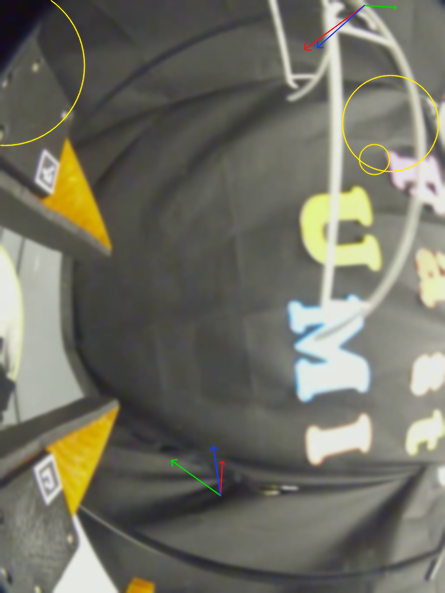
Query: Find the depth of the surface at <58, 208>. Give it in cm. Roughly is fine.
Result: roughly 9 cm
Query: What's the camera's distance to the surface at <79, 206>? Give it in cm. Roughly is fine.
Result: roughly 10 cm
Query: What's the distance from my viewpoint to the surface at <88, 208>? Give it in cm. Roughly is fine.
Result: roughly 11 cm
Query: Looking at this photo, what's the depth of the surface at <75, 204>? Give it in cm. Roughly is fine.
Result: roughly 10 cm
